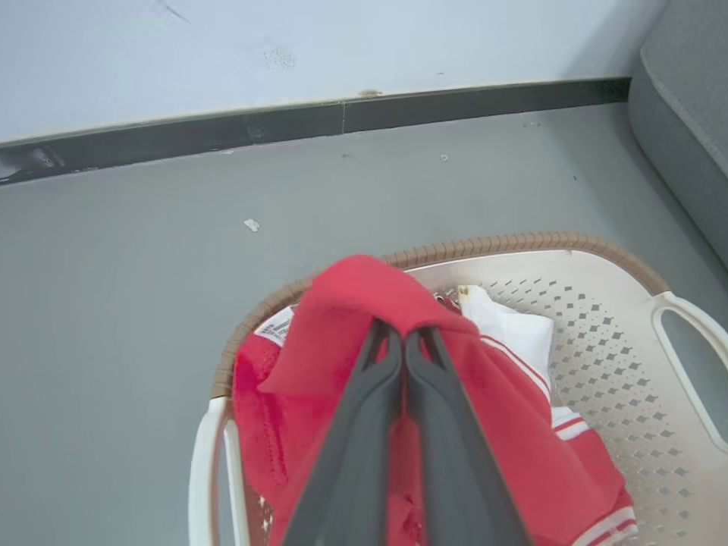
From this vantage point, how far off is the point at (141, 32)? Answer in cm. 33.4
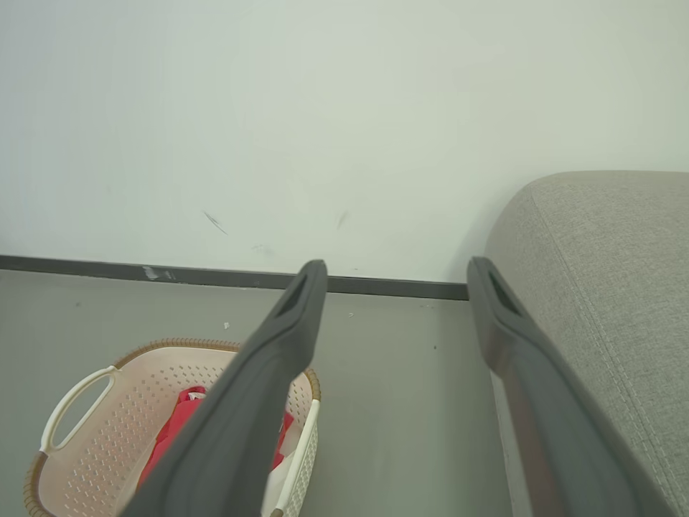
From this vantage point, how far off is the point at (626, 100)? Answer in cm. 44.0
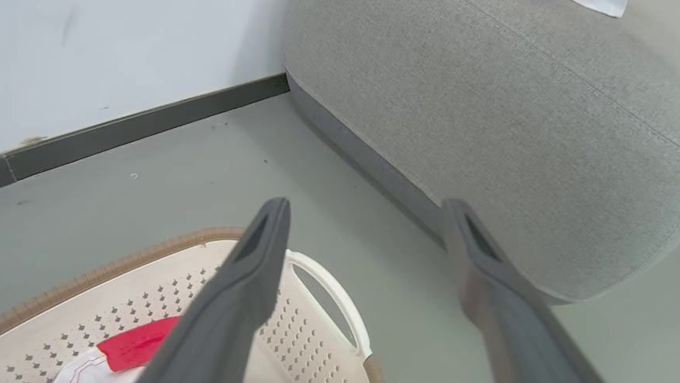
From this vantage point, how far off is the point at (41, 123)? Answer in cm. 48.2
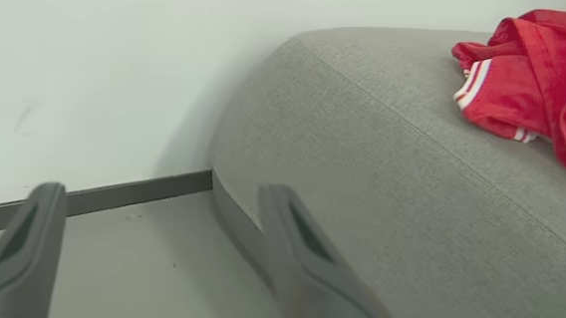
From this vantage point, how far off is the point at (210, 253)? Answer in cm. 74.8
